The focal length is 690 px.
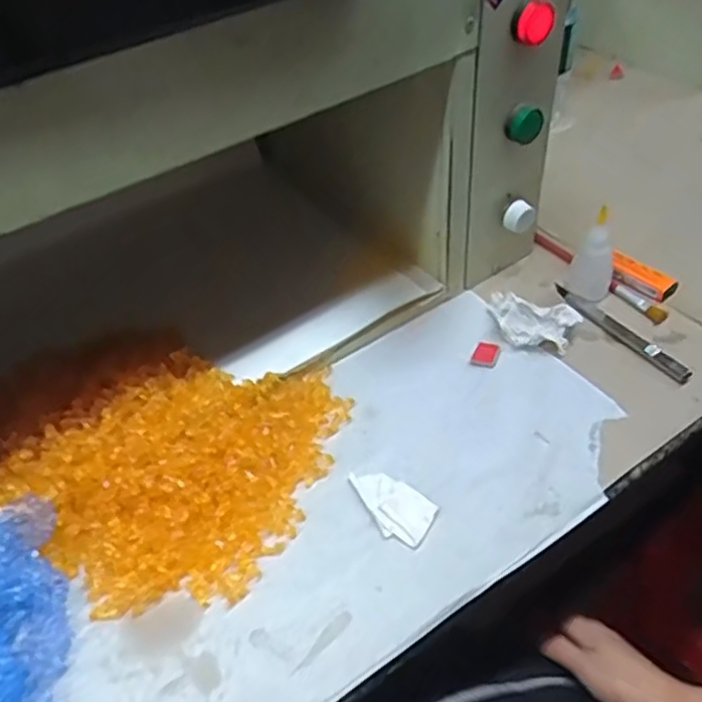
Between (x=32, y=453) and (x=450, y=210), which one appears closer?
(x=32, y=453)

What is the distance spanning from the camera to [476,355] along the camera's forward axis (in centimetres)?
54.9

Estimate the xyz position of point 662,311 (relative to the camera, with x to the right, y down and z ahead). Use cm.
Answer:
(25.4, -3.2, 56.3)

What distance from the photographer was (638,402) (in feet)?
1.76

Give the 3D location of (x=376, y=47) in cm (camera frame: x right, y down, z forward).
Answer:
(1.5, -17.8, 40.5)

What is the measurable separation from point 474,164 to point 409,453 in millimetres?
225

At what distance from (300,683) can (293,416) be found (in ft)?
0.60

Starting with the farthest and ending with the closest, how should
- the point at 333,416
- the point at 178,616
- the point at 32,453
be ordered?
the point at 333,416 → the point at 32,453 → the point at 178,616

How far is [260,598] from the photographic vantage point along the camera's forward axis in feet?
1.39

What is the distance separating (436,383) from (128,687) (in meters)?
0.29

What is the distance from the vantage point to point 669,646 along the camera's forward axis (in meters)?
0.94

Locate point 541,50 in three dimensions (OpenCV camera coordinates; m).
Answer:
(0.132, -0.208, 0.477)

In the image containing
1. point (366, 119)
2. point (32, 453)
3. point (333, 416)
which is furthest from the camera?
point (366, 119)

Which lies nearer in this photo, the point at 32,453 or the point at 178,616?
the point at 178,616

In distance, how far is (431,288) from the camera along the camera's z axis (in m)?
0.58

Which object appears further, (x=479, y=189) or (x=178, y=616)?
(x=479, y=189)

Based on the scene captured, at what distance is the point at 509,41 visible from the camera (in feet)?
1.54

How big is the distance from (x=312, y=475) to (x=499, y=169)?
11.00 inches

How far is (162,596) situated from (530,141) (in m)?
0.42

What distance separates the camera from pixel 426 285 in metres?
0.58

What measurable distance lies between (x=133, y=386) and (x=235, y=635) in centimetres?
18.7

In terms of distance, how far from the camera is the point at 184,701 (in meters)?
0.38

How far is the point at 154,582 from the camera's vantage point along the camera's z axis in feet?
1.41
